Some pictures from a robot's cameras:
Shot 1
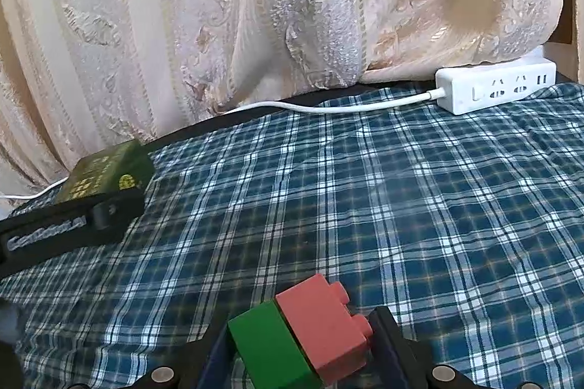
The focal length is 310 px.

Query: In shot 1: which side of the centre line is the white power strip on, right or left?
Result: right
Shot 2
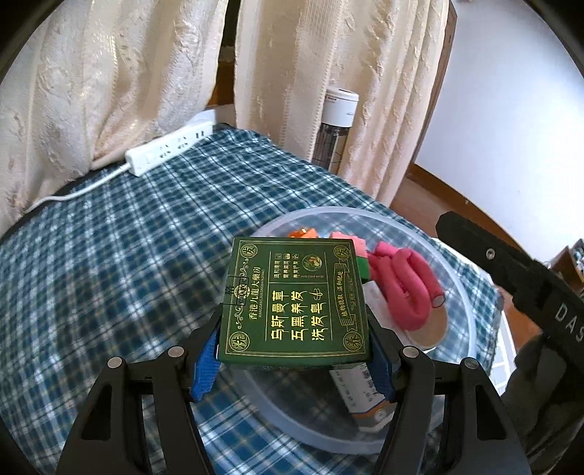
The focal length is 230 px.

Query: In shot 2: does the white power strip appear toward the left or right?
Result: left
